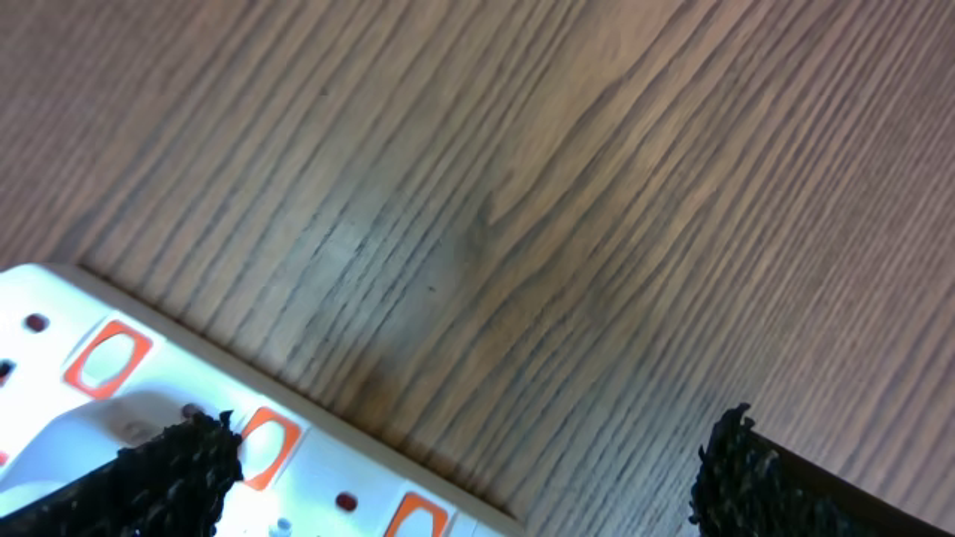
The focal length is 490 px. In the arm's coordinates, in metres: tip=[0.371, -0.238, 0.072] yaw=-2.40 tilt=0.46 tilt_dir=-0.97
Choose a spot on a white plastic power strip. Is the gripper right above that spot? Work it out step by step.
White plastic power strip: pixel (108, 367)
Spot straight below the gripper: (458, 367)
Offset right in the picture ≈ -0.108 m
Offset up in the picture ≈ 0.004 m
Picture right, in the arm's axes = (cos(yaw), sin(yaw)) = (cos(-2.40), sin(-2.40)) = (-0.737, -0.675)
Picture up, in the arm's axes = (-sin(yaw), cos(yaw)) = (0.675, -0.737)
Move = offset right × picture right + offset up × picture up = -0.108 × (-0.737, -0.675) + 0.004 × (0.675, -0.737) = (0.082, 0.070) m
Goal = tip + move = (0.371, -0.238) + (0.082, 0.070) = (0.453, -0.168) m
Distance to move = √(0.082² + 0.070²) = 0.108 m
Lined up (within 0.02 m)? 0.108 ≥ 0.02, so no
